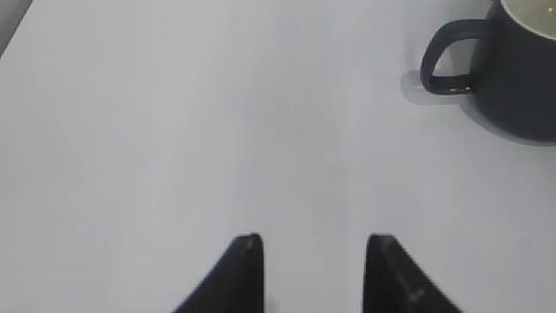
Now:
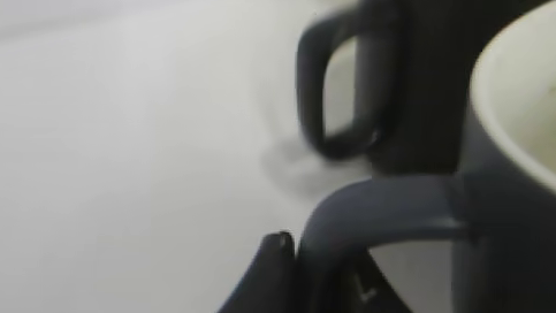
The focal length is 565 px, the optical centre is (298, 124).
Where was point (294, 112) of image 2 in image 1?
out of view
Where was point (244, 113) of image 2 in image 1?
out of view
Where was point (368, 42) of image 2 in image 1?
out of view
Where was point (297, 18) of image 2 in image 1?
out of view
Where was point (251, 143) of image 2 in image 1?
out of view
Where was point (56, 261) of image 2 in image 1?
out of view
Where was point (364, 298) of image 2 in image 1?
on the gripper
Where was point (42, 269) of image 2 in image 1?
out of view
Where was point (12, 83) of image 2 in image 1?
out of view
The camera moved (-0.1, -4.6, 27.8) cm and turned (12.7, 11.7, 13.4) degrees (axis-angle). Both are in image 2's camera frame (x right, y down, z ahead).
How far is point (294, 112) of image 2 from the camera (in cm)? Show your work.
In image 1: out of view, so can't triangulate
Depth ~ 25.8 cm
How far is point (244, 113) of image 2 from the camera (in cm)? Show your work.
In image 1: out of view, so can't triangulate
Depth ~ 26.0 cm
